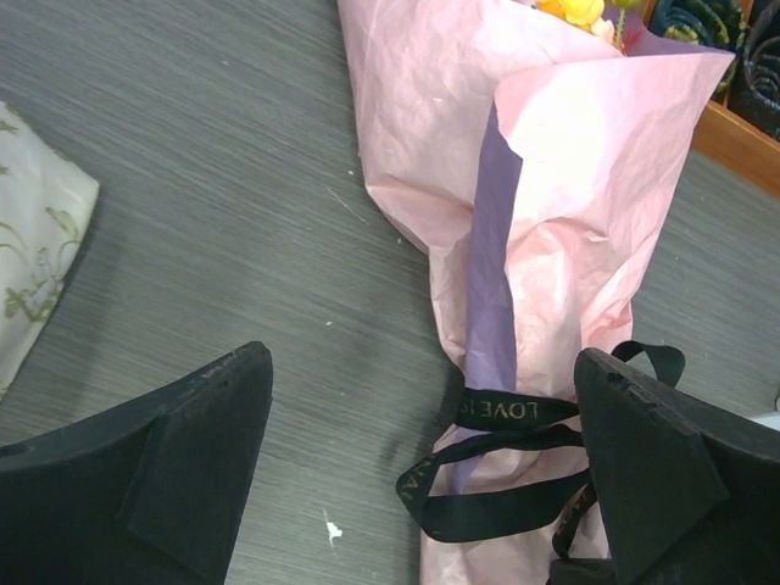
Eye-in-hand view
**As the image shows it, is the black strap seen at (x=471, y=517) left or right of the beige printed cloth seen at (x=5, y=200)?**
right

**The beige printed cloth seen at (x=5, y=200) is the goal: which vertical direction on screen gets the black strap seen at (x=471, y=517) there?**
up

